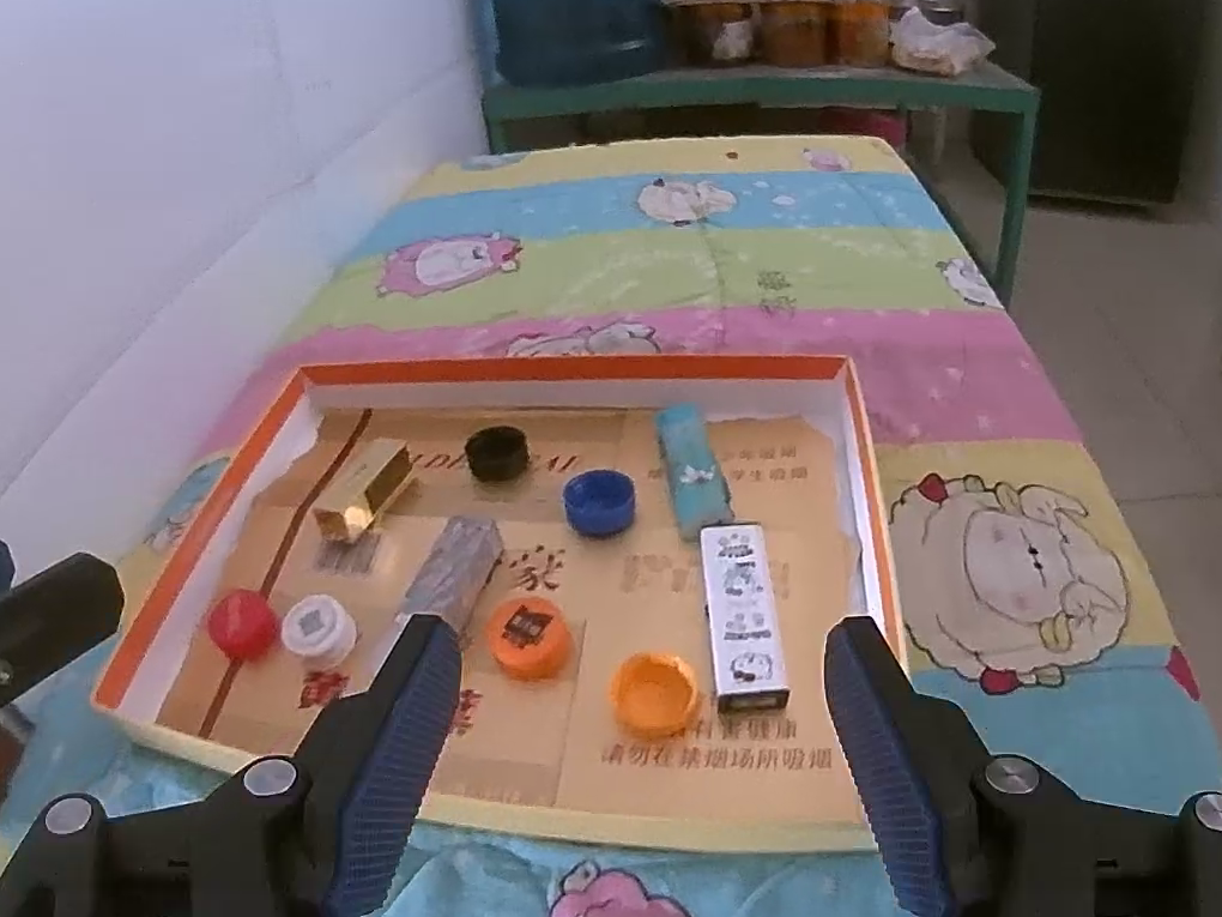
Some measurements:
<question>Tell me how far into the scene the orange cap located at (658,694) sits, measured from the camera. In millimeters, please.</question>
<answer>about 246mm</answer>
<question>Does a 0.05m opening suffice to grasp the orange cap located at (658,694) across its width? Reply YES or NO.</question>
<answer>YES</answer>
